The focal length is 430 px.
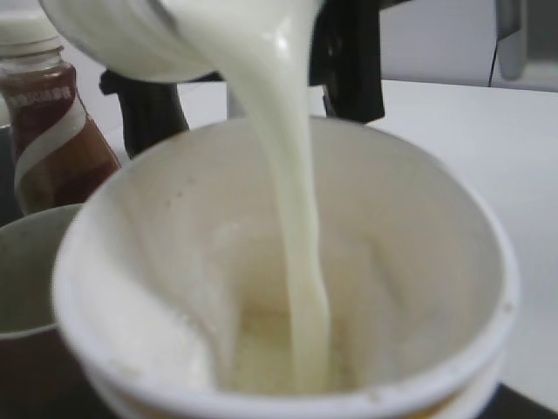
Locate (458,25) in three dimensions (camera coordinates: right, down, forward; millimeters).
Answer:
(238, -225, 577)

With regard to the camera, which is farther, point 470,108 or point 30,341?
point 470,108

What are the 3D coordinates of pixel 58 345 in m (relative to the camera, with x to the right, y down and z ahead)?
(-0.068, 0.046, 0.133)

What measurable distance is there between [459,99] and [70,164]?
1.499 ft

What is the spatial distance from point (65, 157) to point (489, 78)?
55.1 centimetres

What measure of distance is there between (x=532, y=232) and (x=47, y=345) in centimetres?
29.1

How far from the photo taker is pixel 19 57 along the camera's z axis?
20.4cm

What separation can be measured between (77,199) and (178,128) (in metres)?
0.175

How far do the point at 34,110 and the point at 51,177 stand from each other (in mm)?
35

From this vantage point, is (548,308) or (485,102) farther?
(485,102)

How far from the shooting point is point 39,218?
0.190m

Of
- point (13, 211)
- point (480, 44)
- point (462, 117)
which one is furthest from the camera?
point (480, 44)

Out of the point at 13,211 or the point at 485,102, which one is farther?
the point at 485,102

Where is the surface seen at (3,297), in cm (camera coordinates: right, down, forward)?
(-11.4, 4.2, 17.8)

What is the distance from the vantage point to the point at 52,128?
21.8cm

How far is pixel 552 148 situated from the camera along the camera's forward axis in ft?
1.319

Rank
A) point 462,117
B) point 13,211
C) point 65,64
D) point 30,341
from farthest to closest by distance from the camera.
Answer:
1. point 462,117
2. point 13,211
3. point 65,64
4. point 30,341

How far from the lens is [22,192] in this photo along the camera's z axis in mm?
231

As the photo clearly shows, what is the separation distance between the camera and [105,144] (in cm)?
24.7

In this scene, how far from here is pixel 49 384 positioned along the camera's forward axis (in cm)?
13.8

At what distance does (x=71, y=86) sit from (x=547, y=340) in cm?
27.2

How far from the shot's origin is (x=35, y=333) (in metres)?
0.130

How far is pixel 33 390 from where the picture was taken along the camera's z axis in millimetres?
138
